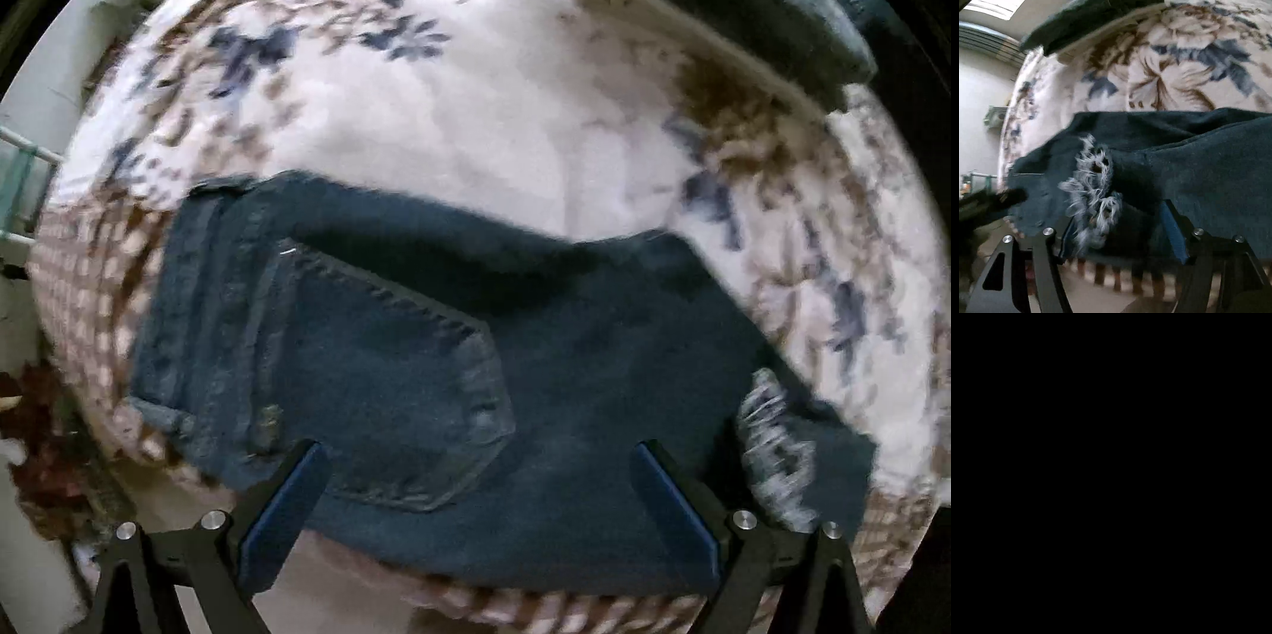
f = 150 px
* **the spot at [1221, 168] z distance from camera (mm):** 99
* **camera-nearest of the spot at [1211, 164] and the spot at [1175, 232]:** spot at [1175, 232]
* **camera-nearest of the spot at [1222, 219] and the spot at [1030, 240]:** spot at [1030, 240]
* **the spot at [1194, 211] range from camera (mm):** 103
* **the spot at [1208, 218] camera distance (mm):** 94
